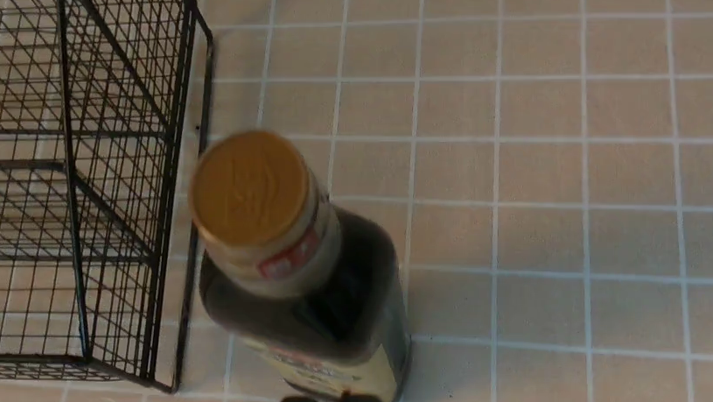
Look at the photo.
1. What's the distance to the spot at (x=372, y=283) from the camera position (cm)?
Close to 26.0 cm.
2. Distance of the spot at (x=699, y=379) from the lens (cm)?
Maybe 41.2 cm.
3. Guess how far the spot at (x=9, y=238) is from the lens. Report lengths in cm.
Roughly 48.4 cm.
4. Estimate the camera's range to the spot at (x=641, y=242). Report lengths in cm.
I'd estimate 44.3 cm.
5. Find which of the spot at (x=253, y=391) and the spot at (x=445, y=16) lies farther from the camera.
I think the spot at (x=445, y=16).
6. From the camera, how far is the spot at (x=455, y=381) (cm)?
Close to 42.3 cm.
